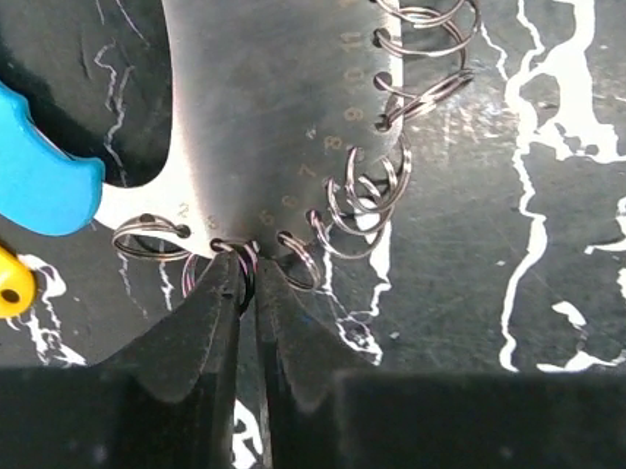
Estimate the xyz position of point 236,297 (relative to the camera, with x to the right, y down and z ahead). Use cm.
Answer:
(-1.7, 1.3, 12.3)

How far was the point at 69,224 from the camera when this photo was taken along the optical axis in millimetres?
152

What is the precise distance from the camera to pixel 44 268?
0.167 metres

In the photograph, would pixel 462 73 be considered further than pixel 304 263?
No

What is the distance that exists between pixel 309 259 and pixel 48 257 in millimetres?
78

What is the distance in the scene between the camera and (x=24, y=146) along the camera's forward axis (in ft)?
0.457

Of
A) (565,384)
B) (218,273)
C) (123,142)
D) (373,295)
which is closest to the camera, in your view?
(565,384)

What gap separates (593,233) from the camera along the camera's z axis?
0.164 metres

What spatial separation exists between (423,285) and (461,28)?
73mm

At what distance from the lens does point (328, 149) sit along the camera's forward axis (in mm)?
143

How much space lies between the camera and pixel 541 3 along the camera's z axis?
13.3 centimetres

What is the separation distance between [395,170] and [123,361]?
9.2 cm

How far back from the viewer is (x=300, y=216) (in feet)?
0.501

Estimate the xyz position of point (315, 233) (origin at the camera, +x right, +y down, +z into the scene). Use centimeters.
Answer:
(0.0, -0.1, 15.5)

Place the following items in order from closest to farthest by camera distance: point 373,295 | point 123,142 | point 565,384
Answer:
point 565,384, point 123,142, point 373,295

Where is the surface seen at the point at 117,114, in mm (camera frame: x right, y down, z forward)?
(-51, -31, 144)

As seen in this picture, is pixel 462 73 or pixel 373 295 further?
pixel 373 295

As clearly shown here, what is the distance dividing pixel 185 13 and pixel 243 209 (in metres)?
0.052

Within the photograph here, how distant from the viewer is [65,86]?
0.140 metres

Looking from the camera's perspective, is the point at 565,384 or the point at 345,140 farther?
the point at 345,140

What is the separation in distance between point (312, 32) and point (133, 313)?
10.1 cm

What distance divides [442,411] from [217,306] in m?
0.077

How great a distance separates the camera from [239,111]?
0.450ft
